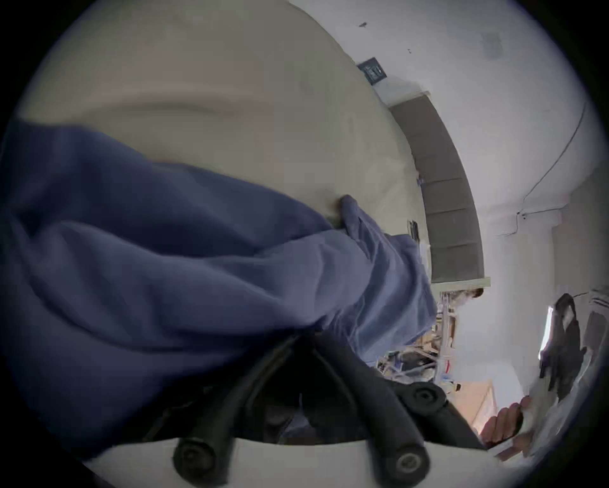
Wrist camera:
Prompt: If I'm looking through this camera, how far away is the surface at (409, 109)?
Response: Approximately 78.1 centimeters.

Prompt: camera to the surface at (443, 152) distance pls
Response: Depth: 66.6 centimeters.

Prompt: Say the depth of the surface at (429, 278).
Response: Estimated at 66.5 centimeters.

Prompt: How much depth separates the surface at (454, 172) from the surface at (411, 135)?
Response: Just about 13.9 centimeters.

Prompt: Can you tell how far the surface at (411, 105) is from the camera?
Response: I'd estimate 77.1 centimeters.

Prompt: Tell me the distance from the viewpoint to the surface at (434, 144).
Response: It's 69.6 centimeters away.

